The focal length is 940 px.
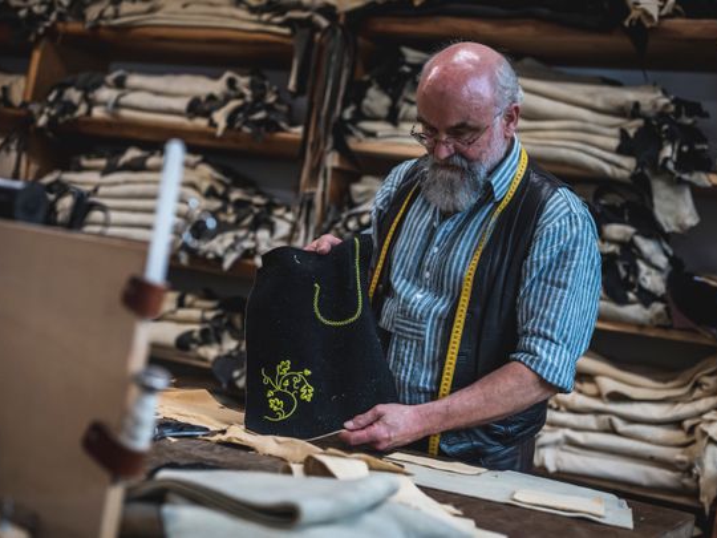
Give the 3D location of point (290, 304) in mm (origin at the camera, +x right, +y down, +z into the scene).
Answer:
(-155, 81, 2140)

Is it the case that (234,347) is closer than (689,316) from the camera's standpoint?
No

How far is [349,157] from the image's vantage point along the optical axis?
144 inches

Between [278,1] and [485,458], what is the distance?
2224 mm

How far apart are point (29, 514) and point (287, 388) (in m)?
1.02

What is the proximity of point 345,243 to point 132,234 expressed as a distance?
204 centimetres

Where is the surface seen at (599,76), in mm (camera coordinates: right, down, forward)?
(890, -711, 3471)

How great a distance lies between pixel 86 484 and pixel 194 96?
315 cm

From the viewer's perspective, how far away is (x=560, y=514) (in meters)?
1.67

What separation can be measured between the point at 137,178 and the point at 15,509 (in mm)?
3153

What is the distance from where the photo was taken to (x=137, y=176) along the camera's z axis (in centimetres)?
416

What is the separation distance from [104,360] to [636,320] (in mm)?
2371

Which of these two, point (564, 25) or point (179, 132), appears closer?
point (564, 25)

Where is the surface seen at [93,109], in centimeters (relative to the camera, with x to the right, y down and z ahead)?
(-117, -70, 419)

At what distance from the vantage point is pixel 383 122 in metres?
3.61

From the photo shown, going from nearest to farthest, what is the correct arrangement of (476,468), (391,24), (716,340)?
(476,468) < (716,340) < (391,24)

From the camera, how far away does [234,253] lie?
3.68 metres

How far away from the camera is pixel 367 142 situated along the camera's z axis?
3.56 metres

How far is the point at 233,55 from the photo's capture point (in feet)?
14.0

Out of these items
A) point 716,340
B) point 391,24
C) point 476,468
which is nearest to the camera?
point 476,468

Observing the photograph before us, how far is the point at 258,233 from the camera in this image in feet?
12.2

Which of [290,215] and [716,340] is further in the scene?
[290,215]

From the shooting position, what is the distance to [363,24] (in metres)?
3.60
